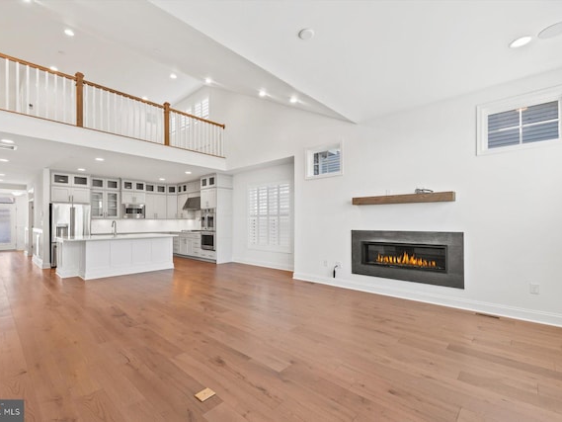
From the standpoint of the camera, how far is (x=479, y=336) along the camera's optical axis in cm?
292

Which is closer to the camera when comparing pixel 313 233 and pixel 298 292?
pixel 298 292

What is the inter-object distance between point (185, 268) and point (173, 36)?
17.4 ft

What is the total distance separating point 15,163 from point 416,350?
8.57 metres

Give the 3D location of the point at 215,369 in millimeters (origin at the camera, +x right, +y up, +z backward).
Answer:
(-537, -1291, -2162)

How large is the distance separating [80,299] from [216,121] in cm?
609

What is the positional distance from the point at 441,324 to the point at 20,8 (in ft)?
28.1

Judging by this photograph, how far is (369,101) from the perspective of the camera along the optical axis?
162 inches

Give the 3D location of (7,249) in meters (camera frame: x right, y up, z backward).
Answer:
(-11.64, -1.64, -10.91)

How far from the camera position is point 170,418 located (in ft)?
5.23

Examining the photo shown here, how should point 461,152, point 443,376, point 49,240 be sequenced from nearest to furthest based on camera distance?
1. point 443,376
2. point 461,152
3. point 49,240

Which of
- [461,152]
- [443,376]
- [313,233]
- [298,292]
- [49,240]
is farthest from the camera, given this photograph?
[49,240]

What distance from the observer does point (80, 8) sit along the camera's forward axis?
8.86ft

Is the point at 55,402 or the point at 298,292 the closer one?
the point at 55,402

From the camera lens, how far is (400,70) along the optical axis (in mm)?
3349

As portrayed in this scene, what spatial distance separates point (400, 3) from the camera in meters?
2.31

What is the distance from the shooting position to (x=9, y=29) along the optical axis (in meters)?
5.31

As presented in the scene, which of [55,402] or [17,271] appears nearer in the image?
[55,402]

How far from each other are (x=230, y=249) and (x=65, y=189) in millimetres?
4738

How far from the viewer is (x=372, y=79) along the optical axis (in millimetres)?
3562

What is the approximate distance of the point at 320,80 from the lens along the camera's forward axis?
11.8 feet

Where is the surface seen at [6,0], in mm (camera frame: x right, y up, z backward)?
(-4852, 3714, -4530)

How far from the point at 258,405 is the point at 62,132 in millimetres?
5143
